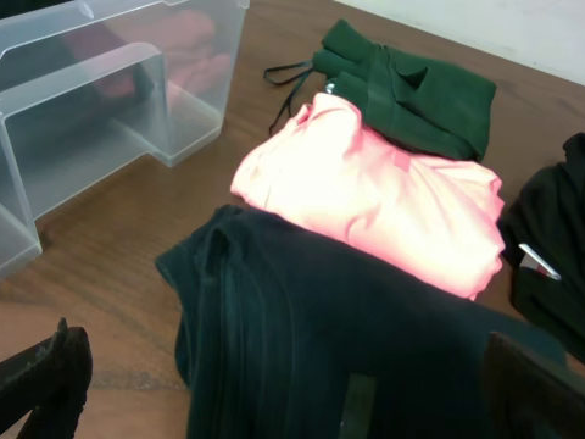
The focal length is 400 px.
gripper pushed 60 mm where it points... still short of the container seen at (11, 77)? Yep
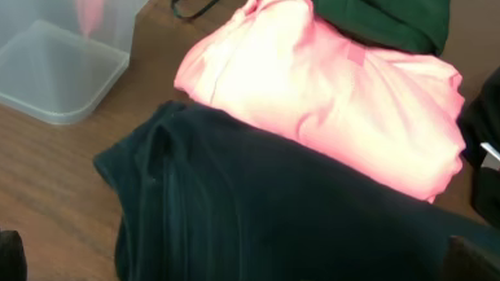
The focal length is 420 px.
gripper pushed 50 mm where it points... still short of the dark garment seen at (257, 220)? Yep
